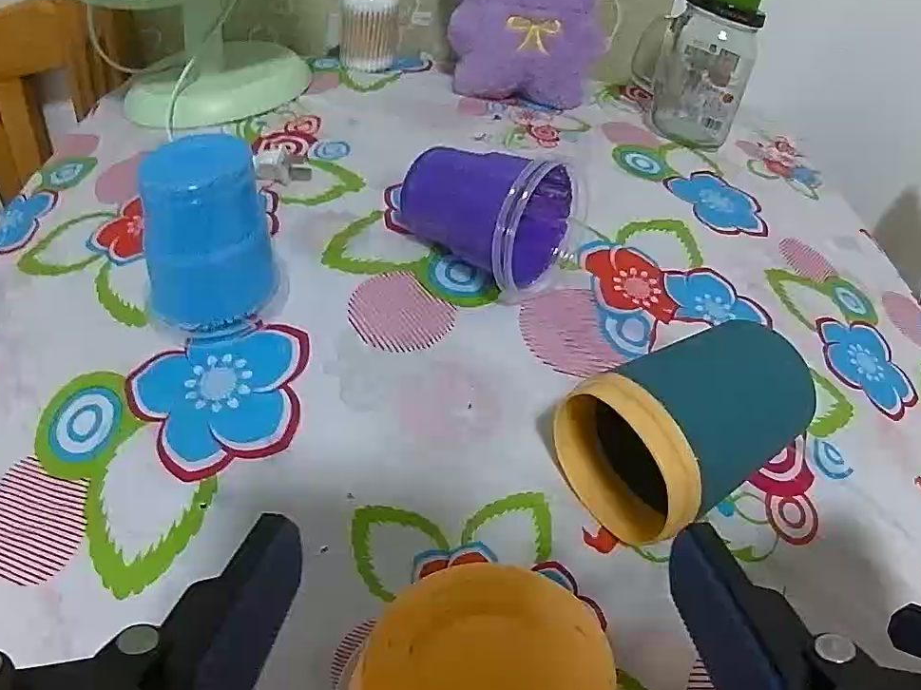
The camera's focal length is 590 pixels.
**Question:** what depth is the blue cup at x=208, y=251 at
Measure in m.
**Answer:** 0.230 metres

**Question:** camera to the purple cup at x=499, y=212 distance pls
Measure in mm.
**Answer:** 260 millimetres

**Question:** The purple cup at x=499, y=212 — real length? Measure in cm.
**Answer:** 9.4 centimetres

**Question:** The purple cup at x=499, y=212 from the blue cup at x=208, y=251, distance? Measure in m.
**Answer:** 0.131 metres

